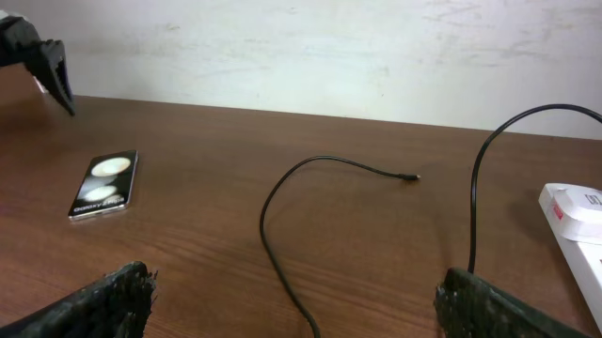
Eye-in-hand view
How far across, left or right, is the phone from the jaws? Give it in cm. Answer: Left by 26.7 centimeters.
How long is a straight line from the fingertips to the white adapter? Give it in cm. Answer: About 31.7 centimeters.
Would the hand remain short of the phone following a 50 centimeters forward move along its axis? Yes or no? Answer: No.
